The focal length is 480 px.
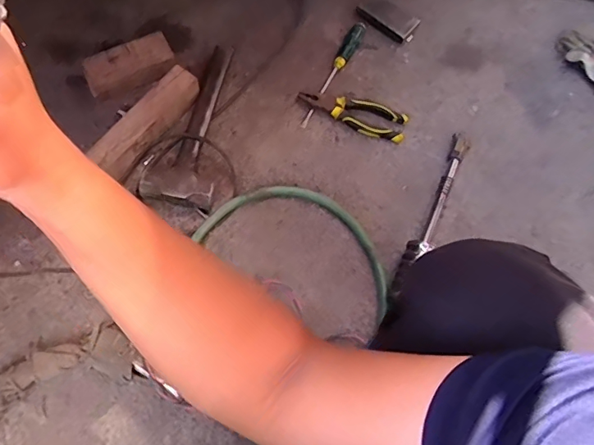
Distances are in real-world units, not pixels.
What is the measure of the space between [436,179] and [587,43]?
422 mm

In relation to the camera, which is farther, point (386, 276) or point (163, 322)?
point (386, 276)

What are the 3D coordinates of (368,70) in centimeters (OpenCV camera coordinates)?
(13.4, -28.5, 88.1)

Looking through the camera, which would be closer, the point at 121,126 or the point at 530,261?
the point at 530,261

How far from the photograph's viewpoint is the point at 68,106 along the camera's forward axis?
0.797 m

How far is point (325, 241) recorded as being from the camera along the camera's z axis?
0.774 metres

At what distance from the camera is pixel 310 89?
853mm

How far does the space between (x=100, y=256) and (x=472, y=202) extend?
2.158 ft

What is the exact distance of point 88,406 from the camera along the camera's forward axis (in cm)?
66.5

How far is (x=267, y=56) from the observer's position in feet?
2.877

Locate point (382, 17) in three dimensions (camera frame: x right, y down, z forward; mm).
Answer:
(162, -389, 884)

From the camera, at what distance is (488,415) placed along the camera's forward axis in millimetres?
270

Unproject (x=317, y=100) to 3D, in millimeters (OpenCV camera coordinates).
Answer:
(36, -216, 829)

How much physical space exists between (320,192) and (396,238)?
5.65 inches

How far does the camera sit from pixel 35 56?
2.752 ft

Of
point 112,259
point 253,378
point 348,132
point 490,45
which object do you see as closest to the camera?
point 112,259

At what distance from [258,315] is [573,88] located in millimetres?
809

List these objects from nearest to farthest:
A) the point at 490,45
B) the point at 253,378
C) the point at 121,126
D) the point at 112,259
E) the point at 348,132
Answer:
the point at 112,259
the point at 253,378
the point at 121,126
the point at 348,132
the point at 490,45

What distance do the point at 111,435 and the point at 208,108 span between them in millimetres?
517

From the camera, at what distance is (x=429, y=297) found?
14.26 inches

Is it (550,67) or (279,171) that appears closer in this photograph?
(279,171)

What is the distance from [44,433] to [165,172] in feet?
1.296

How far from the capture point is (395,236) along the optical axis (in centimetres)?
77.8
